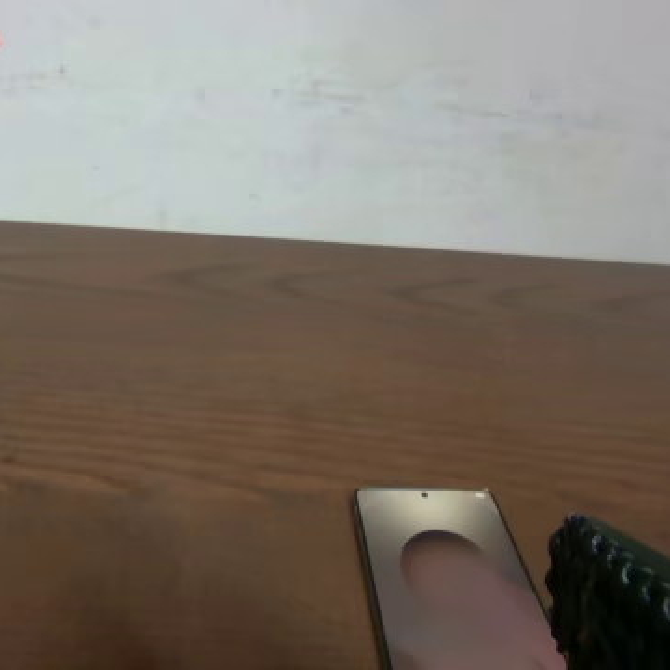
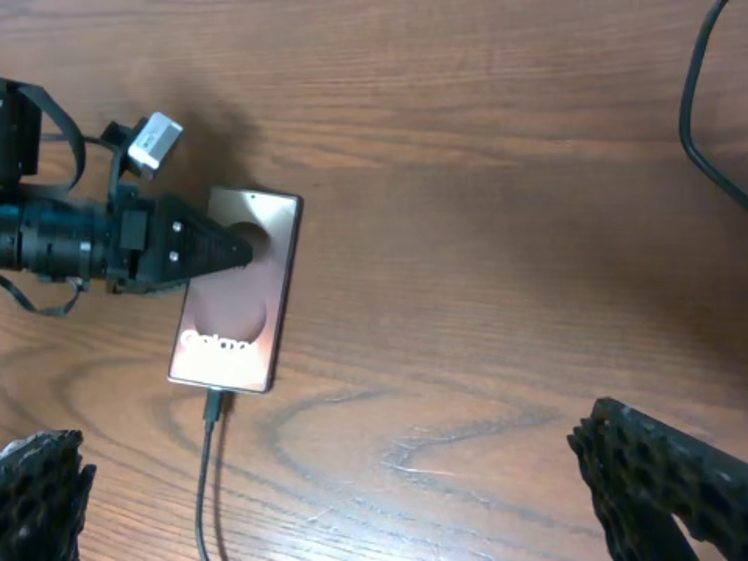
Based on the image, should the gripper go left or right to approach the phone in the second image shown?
Left
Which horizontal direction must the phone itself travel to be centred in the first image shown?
Left
